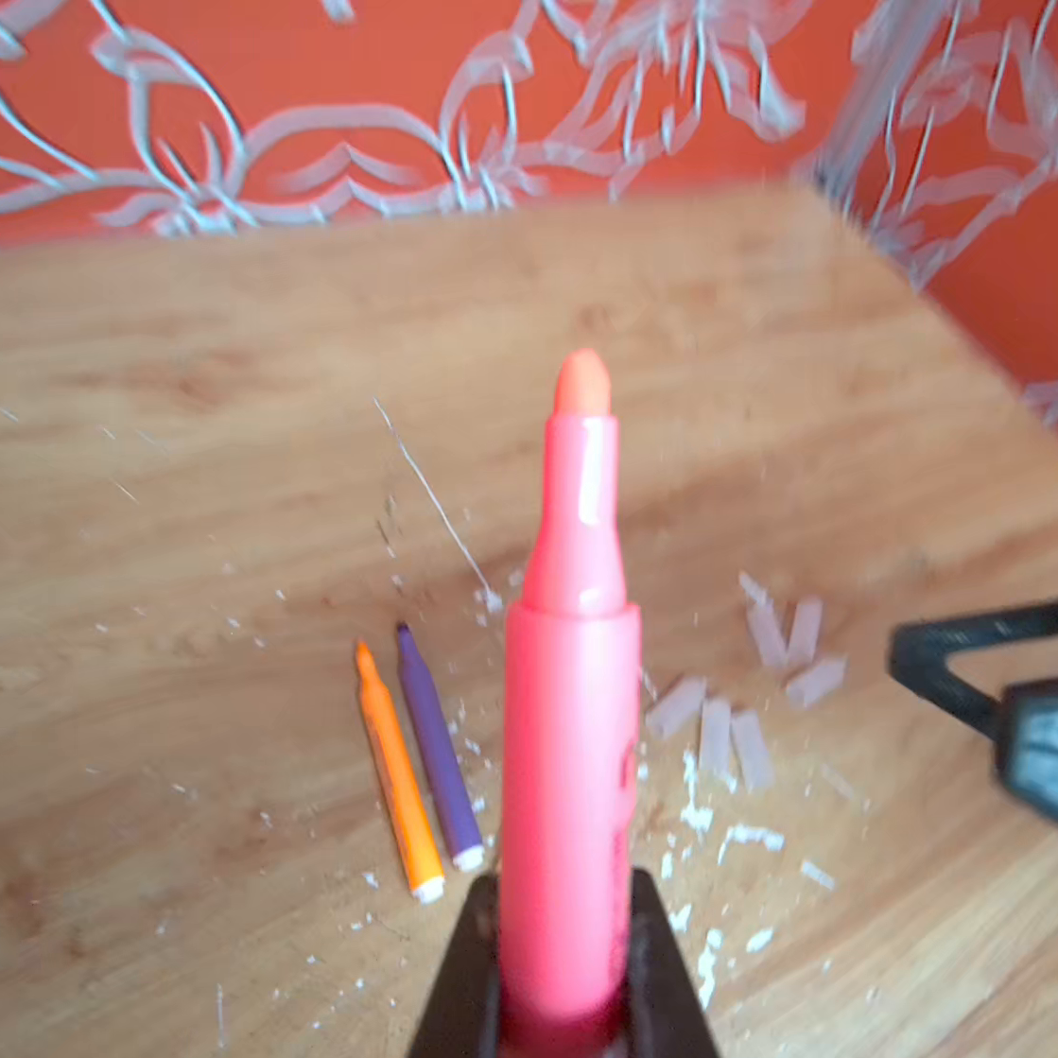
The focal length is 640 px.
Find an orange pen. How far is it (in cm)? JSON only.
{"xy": [422, 864], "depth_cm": 29.1}
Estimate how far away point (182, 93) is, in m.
0.439
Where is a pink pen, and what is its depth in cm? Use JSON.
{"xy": [573, 624], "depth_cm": 6.5}
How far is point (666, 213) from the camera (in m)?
0.643
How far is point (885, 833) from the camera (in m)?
0.346
